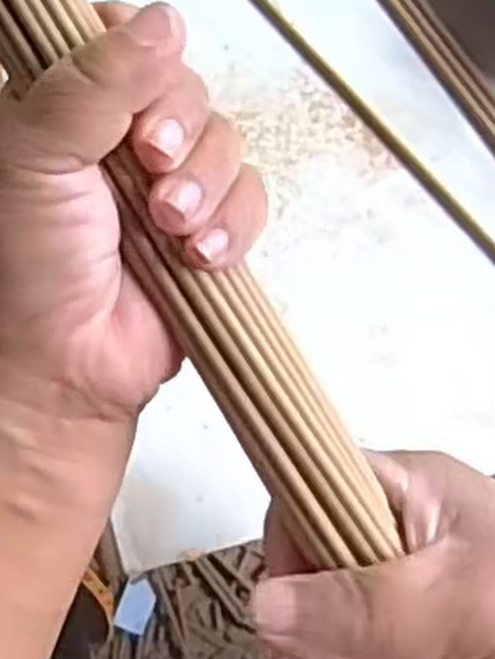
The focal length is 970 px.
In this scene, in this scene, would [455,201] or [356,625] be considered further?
[455,201]

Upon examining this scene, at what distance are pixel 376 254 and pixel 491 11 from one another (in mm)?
118

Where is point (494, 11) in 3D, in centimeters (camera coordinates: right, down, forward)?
(10.2, -13.2, 40.3)

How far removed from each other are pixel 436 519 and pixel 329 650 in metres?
0.045

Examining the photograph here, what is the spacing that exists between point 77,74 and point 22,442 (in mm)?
93

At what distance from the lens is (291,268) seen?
0.370 meters

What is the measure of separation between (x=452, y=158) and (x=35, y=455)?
21.6 centimetres

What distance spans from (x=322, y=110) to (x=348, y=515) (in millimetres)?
188

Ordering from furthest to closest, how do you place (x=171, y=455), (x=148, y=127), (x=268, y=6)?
(x=268, y=6)
(x=171, y=455)
(x=148, y=127)

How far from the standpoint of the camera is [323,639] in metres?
0.241

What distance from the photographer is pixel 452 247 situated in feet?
1.241

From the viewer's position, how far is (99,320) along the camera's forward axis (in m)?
0.243

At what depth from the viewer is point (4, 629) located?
0.840 ft

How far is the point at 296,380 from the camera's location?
255 mm

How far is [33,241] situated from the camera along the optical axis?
0.227m

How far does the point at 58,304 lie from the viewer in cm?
23.2

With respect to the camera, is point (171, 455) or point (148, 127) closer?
point (148, 127)

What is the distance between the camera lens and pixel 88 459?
10.14 inches

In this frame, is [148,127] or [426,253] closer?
[148,127]

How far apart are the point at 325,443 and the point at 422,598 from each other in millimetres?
43

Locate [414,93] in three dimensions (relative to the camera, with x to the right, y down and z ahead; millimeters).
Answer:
(67, -95, 391)

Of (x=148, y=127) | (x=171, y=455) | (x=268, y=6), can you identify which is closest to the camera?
(x=148, y=127)

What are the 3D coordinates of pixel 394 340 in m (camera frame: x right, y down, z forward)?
(0.054, 0.004, 0.373)
